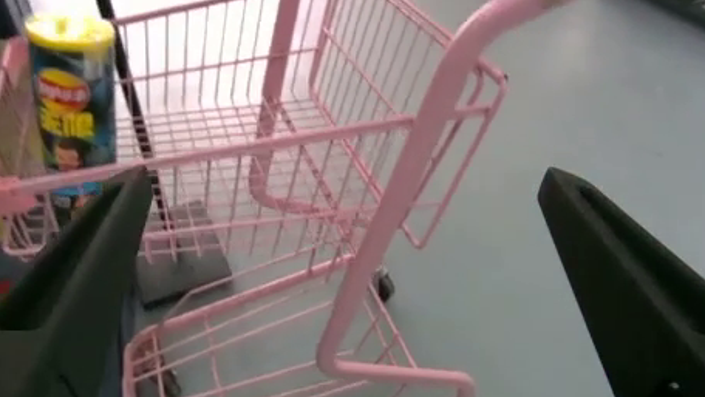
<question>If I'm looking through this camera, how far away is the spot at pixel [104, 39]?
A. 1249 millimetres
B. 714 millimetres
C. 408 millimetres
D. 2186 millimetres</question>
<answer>C. 408 millimetres</answer>
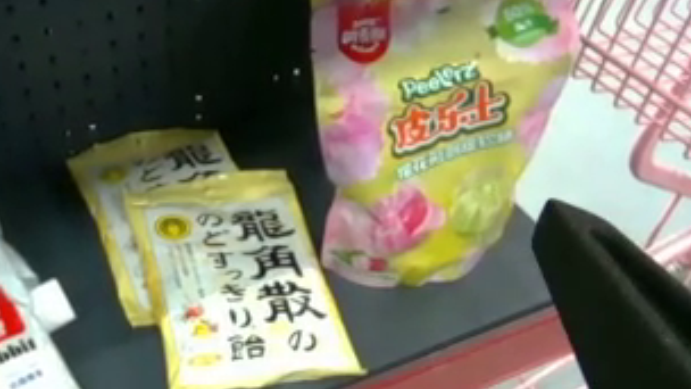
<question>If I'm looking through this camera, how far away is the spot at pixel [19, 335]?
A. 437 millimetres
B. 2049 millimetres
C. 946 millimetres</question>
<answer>A. 437 millimetres</answer>
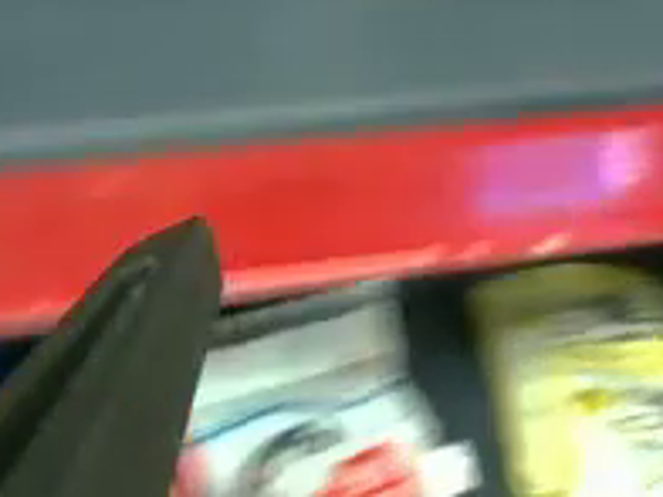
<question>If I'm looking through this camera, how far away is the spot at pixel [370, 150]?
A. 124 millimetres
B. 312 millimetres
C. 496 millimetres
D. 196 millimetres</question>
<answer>B. 312 millimetres</answer>
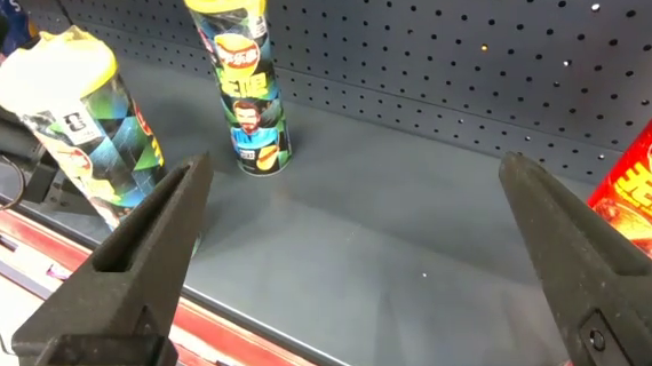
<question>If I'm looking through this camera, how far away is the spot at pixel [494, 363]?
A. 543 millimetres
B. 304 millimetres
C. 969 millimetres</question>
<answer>B. 304 millimetres</answer>
